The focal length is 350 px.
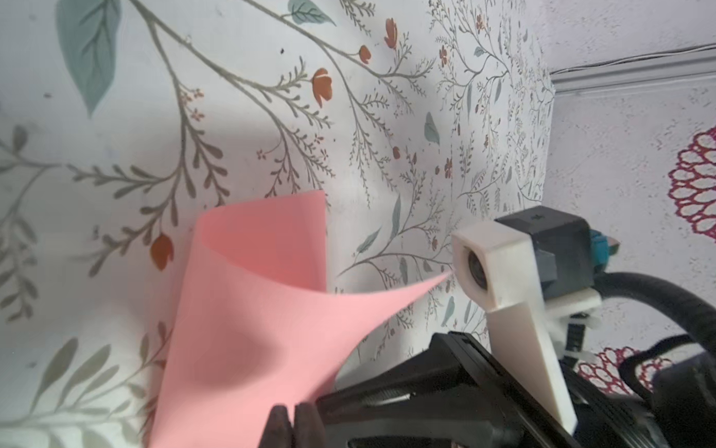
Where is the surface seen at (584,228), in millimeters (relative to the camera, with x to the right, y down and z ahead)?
(89, 2, 159)

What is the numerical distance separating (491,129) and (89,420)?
0.407 meters

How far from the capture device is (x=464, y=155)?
0.338m

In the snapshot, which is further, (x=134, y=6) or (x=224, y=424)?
(x=224, y=424)

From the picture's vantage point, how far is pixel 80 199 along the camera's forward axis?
82mm

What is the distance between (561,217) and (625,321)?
0.685 meters

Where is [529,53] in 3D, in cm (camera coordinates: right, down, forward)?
(22.7, -21.8, 52.3)

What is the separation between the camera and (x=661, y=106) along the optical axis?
2.316 feet

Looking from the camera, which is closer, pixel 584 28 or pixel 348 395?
pixel 348 395

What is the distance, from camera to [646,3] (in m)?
0.562

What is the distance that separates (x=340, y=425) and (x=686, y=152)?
0.781 meters

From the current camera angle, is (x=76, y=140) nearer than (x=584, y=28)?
Yes

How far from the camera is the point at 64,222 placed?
0.259 feet

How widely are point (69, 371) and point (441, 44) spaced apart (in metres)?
0.287

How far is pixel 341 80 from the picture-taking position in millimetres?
174

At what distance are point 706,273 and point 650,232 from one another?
8.7 cm

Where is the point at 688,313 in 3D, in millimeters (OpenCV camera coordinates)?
(104, 27, 133)

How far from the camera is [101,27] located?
83 millimetres

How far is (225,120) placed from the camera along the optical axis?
0.389ft

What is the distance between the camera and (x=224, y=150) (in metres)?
0.119

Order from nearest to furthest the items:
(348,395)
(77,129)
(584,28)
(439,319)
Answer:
1. (77,129)
2. (348,395)
3. (439,319)
4. (584,28)

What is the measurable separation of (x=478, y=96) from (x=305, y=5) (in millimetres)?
249

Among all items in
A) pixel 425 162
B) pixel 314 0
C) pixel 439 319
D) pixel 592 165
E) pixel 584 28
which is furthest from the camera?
pixel 592 165
